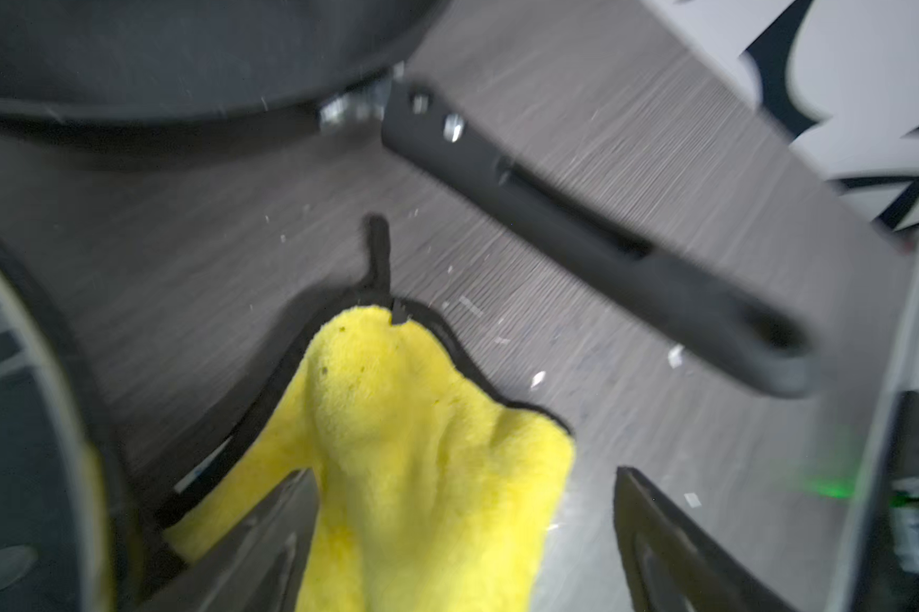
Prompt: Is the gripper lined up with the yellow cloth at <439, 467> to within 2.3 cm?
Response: No.

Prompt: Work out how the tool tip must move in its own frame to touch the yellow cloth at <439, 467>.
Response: Left by 0.8 cm; down by 4.3 cm; forward by 4.1 cm.

